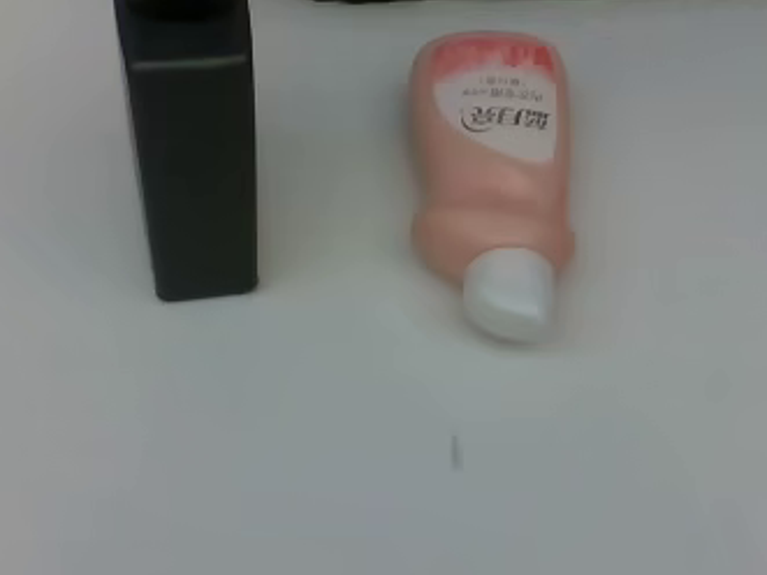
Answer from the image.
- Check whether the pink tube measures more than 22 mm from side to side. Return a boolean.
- True
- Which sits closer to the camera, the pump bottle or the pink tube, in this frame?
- The pump bottle.
